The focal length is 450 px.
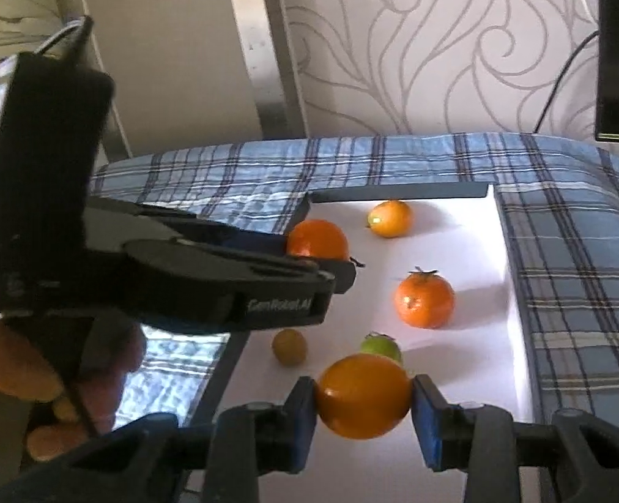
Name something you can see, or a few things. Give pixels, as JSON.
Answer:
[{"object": "white tray", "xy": [497, 245]}]

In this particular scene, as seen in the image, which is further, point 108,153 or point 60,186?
point 108,153

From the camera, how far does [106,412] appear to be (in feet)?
0.527

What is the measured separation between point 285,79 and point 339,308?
447mm

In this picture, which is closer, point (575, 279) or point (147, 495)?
point (147, 495)

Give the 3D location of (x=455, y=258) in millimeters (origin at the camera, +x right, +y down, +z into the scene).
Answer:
(116, 5, 350)

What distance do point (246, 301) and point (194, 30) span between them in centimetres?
62.6

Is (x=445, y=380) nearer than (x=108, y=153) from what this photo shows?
Yes

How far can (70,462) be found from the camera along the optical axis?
65 mm

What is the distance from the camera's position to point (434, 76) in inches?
24.88

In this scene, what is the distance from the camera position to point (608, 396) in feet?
0.691

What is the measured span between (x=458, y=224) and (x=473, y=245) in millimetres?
31

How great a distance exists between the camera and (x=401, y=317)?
289 millimetres

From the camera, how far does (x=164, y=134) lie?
2.476 feet

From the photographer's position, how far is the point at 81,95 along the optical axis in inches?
4.32

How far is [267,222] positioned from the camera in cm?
47.0

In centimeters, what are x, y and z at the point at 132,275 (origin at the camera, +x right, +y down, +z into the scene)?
(-5.6, 0.7, 13.5)

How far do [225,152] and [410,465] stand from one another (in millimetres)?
491
